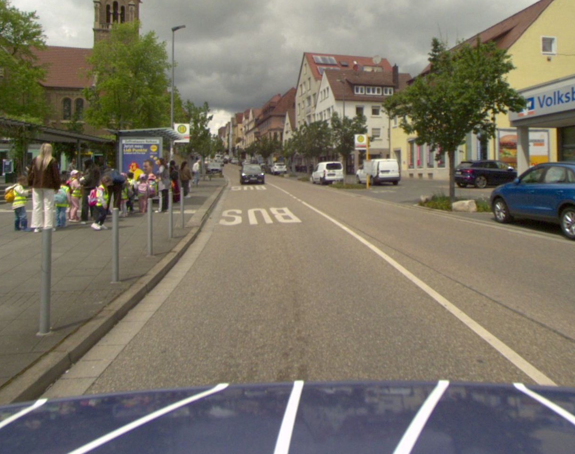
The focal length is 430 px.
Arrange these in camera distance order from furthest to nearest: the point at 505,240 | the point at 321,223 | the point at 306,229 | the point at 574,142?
the point at 574,142 > the point at 321,223 > the point at 306,229 > the point at 505,240

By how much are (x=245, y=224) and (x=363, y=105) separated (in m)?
39.9

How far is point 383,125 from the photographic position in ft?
161

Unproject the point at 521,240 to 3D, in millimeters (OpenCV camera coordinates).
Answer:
(5375, 294, 9764)

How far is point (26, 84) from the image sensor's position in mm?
42160

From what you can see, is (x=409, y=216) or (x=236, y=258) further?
(x=409, y=216)

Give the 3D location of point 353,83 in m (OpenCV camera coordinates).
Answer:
(7.97, -17.08, 49.24)

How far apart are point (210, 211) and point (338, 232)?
17.8 feet

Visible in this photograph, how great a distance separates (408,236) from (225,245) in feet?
13.8

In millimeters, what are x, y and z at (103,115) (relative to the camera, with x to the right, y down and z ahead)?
(-19531, -11988, 45161)

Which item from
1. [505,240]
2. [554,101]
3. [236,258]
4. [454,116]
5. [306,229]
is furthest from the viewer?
[554,101]

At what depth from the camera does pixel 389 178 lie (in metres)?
28.1

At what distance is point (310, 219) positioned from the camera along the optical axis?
12.7m

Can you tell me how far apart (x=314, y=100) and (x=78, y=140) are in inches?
1523

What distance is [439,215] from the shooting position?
46.8 ft

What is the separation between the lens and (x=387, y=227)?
11.4 meters

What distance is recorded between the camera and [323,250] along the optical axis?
28.5 ft

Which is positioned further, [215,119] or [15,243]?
[215,119]

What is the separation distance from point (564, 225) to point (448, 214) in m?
5.37

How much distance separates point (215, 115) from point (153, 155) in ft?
41.7

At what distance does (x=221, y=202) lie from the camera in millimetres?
19586

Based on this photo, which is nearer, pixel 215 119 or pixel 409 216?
pixel 409 216

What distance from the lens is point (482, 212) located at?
1365cm
